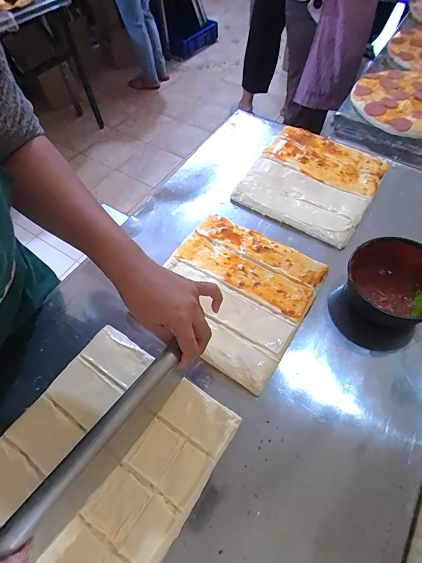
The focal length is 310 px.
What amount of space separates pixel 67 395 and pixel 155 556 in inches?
8.50

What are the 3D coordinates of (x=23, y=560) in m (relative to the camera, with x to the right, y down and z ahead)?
(-0.156, 0.232, 0.259)

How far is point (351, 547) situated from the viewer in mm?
351

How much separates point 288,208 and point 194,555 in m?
0.543

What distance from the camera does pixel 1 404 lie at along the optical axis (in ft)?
1.445

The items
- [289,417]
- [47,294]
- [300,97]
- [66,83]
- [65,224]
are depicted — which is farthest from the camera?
[66,83]

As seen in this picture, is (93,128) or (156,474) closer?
(156,474)

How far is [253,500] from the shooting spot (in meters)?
0.379

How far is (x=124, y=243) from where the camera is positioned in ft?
1.170

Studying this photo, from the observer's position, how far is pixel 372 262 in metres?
0.523

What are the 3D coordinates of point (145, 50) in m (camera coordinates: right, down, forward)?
(-0.435, -1.543, 2.081)

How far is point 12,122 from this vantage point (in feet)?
1.012

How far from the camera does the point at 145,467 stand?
1.253 feet

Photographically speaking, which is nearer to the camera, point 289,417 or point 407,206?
point 289,417

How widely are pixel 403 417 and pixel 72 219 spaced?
0.490 m

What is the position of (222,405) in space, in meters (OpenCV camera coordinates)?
(0.016, 0.170, 0.427)

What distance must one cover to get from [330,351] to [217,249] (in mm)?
253

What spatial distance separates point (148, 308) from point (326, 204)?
1.419 feet

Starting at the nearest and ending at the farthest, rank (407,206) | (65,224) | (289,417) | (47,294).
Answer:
1. (65,224)
2. (289,417)
3. (47,294)
4. (407,206)

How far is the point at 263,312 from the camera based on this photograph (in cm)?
49.3

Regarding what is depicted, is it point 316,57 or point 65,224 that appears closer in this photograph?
point 65,224

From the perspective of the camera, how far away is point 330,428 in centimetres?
41.8

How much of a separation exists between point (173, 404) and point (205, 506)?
0.123 metres
